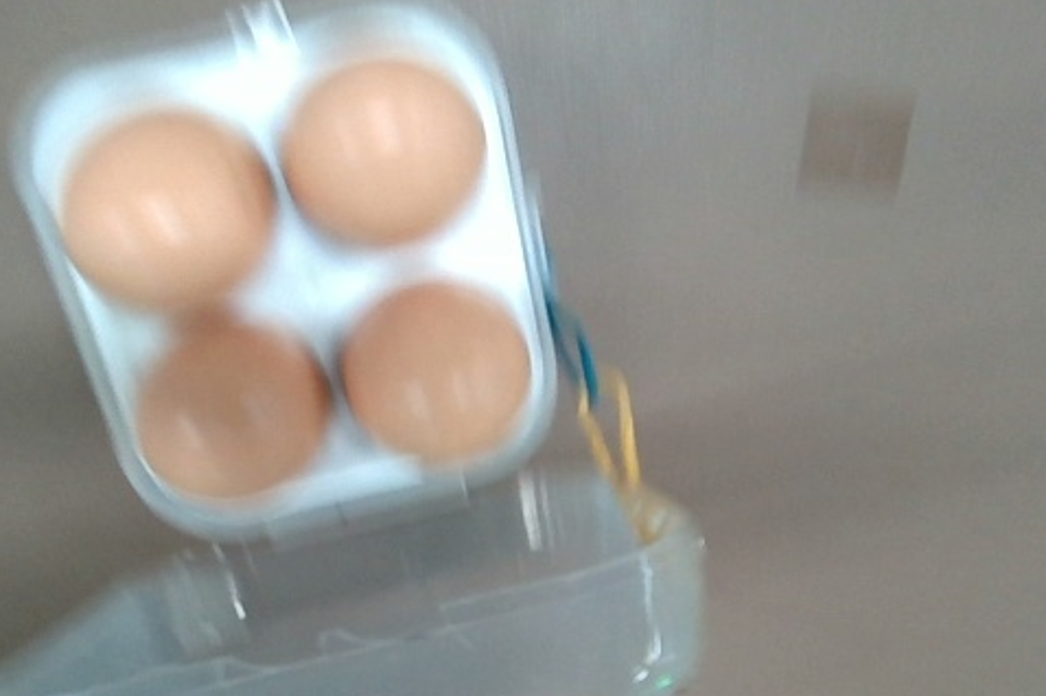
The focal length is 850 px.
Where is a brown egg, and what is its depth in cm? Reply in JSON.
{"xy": [386, 136], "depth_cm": 16.5}
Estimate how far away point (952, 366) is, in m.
0.249
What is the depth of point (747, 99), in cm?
21.7
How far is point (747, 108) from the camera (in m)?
0.217
